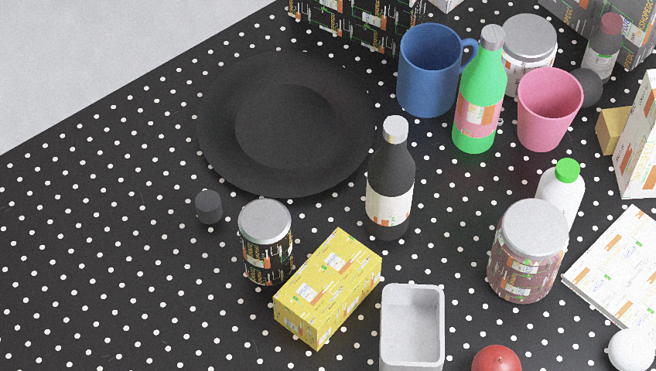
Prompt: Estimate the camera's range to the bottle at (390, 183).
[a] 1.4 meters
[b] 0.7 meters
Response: [a] 1.4 meters

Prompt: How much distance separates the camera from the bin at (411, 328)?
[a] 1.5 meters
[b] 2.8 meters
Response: [a] 1.5 meters

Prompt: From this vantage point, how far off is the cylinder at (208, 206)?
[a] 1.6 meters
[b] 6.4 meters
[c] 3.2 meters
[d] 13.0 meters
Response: [a] 1.6 meters

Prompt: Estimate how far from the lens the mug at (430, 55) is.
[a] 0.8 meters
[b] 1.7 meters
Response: [b] 1.7 meters

